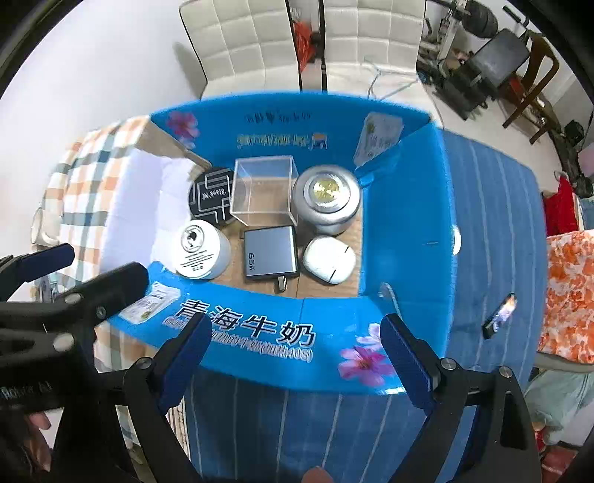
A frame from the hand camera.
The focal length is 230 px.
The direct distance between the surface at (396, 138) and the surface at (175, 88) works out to 0.974 m.
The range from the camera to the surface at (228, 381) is 0.267 m.
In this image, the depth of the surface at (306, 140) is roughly 0.248 m.
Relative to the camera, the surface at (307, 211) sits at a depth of 0.241 m.
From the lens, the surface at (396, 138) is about 0.214 m away.
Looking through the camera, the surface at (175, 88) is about 0.693 m away.
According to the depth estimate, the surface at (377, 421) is 0.239 m from the camera.
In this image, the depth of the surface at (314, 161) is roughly 0.274 m.
